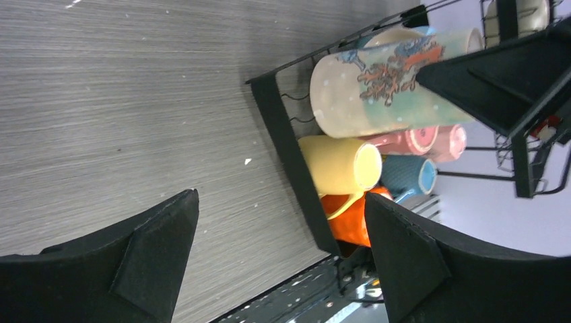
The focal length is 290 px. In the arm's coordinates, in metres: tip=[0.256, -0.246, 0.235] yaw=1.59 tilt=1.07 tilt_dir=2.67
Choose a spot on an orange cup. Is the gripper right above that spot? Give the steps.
Orange cup: at (347, 225)
Spot straight below the gripper: (150, 181)
Error right in the image ~ 0.228 m
Error up in the image ~ -0.064 m
Image right, in the arm's axes = (cos(yaw), sin(yaw)) = (cos(1.59), sin(1.59)) = (-0.019, 1.000)
Image up, in the arm's axes = (-sin(yaw), cos(yaw)) = (-1.000, -0.019)
Move = error right * image right + error up * image up = 0.228 * (-0.019, 1.000) + (-0.064) * (-1.000, -0.019) = (0.060, 0.229) m
Target = tip + move = (0.256, -0.246) + (0.060, 0.229) = (0.316, -0.017) m
Length of the move = sqrt(0.060**2 + 0.229**2) = 0.237 m
Lined up (within 0.02 m)? 0.237 >= 0.02, so no
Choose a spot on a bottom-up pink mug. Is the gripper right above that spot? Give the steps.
Bottom-up pink mug: at (448, 147)
Spot straight below the gripper: (150, 181)
Error right in the image ~ 0.428 m
Error up in the image ~ 0.048 m
Image right, in the arm's axes = (cos(yaw), sin(yaw)) = (cos(1.59), sin(1.59)) = (-0.019, 1.000)
Image up, in the arm's axes = (-sin(yaw), cos(yaw)) = (-1.000, -0.019)
Move = error right * image right + error up * image up = 0.428 * (-0.019, 1.000) + 0.048 * (-1.000, -0.019) = (-0.056, 0.427) m
Target = tip + move = (0.256, -0.246) + (-0.056, 0.427) = (0.200, 0.181) m
Length of the move = sqrt((-0.056)**2 + 0.427**2) = 0.431 m
Lined up (within 0.02 m)? 0.431 >= 0.02, so no
